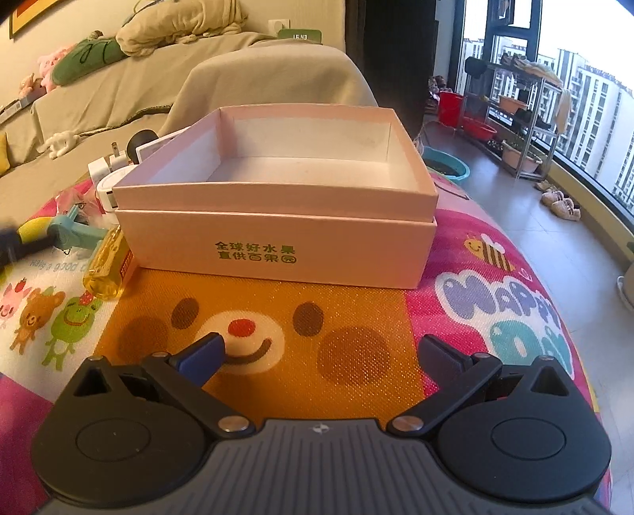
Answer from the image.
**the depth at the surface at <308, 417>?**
~12.6 cm

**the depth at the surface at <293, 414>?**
~12.6 cm

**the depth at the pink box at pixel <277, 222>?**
~15.6 cm

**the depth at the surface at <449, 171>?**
~134.7 cm

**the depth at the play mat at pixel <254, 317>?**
~16.7 cm

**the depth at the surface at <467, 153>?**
~190.2 cm

